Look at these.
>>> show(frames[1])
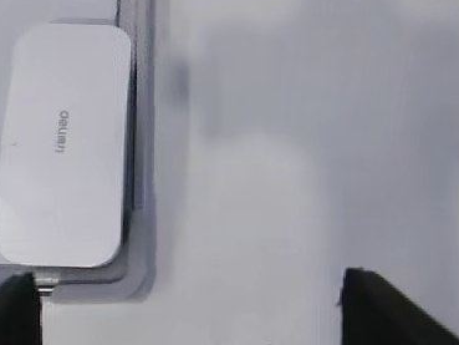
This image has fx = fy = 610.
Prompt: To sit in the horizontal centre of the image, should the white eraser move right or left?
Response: right

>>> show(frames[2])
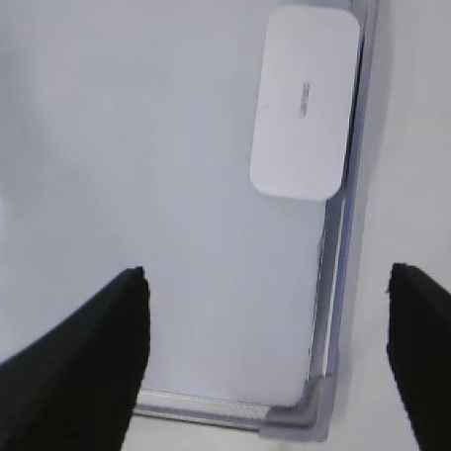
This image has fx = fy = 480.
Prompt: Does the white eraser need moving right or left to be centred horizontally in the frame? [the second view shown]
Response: left

